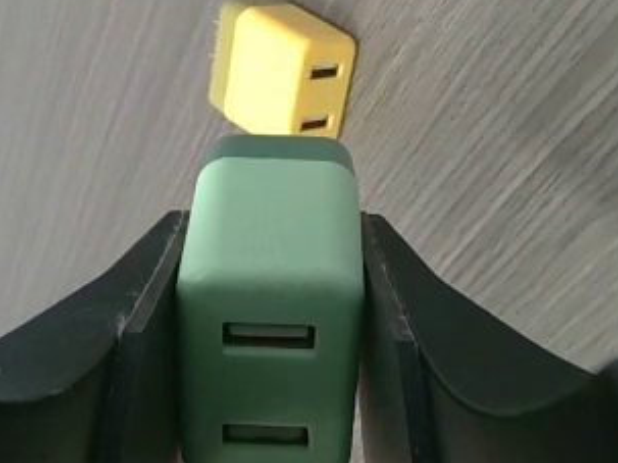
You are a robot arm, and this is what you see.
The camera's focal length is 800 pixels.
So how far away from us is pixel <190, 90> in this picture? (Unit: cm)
The camera is 34.1 centimetres from pixel <190, 90>.
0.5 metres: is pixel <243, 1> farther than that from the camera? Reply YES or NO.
NO
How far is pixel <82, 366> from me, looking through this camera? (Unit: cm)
I'd say 7.6 centimetres.
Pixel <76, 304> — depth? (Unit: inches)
It's roughly 3.8 inches from the lens.
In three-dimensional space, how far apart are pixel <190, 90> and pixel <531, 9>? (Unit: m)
Around 0.176 metres.
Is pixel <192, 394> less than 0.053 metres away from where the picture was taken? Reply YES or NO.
NO
